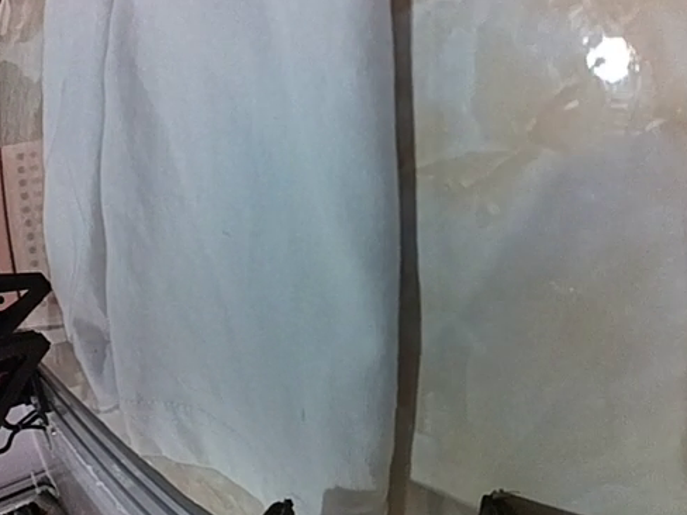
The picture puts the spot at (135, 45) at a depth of 0.161m.
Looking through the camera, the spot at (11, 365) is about 0.243m away.
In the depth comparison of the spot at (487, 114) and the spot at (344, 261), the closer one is the spot at (487, 114).
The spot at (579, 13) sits 0.063m from the camera.
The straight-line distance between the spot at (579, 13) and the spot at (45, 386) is 0.542m.
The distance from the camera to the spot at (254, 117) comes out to 0.119m.
